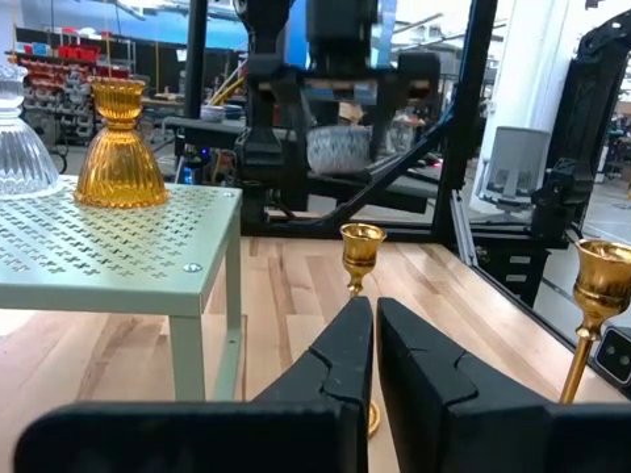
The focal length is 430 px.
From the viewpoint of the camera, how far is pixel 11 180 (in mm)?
319

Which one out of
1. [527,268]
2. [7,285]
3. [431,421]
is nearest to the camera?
[431,421]

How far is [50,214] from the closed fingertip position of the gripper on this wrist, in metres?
0.259

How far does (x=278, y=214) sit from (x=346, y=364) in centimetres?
69.1

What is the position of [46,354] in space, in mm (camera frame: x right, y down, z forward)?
(-236, 104, 383)

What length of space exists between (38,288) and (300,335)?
288mm

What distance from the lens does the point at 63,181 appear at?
1.163 ft

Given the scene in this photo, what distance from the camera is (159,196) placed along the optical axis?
33.0 centimetres

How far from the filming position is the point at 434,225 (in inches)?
32.73

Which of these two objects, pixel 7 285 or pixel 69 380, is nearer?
pixel 7 285

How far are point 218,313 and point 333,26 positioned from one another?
1.012 feet

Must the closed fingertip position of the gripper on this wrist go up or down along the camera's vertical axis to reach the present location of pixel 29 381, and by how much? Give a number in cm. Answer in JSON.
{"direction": "down", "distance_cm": 9.8}

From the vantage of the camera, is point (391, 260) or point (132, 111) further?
point (391, 260)

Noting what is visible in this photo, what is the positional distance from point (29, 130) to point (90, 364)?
19.8cm

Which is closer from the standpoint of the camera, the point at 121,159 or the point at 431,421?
the point at 431,421

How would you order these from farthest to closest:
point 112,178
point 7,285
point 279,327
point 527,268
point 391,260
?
point 527,268 → point 391,260 → point 279,327 → point 112,178 → point 7,285

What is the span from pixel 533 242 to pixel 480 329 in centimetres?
48.6

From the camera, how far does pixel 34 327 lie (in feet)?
1.364

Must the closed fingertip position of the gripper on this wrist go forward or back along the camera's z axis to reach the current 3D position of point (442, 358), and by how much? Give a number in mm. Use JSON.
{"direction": "back", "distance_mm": 38}

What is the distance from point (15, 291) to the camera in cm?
19.9

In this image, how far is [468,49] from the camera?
71.5 cm

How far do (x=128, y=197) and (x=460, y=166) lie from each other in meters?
0.651

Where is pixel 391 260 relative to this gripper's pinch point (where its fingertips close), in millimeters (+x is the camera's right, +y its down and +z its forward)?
(106, 19, 568)

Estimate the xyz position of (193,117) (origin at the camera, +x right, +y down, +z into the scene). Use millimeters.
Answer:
(-320, -314, 1140)

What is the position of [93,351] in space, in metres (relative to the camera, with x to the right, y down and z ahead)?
(-0.200, 0.104, 0.393)

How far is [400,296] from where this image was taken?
0.558 m

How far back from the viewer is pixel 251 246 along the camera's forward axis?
684 millimetres
